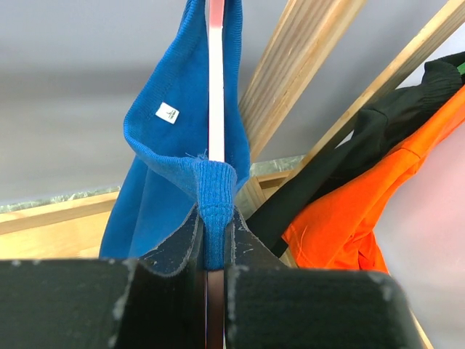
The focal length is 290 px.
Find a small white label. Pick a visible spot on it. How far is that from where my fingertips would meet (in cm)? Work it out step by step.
Where the fingertips would meet: at (220, 210), depth: about 14.9 cm
Small white label: at (167, 113), depth: about 21.1 cm
Ahead = object depth - fingertip depth = 21.1 - 14.9 = 6.2 cm
Right of the fingertips: about -4.2 cm
Down from the fingertips: about -6.5 cm
Distance = sqrt(ahead^2 + right^2 + down^2) = sqrt(6.2^2 + (-4.2)^2 + (-6.5)^2) = 9.9 cm
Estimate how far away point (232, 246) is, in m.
0.090
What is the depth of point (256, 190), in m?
0.651
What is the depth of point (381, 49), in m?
0.540
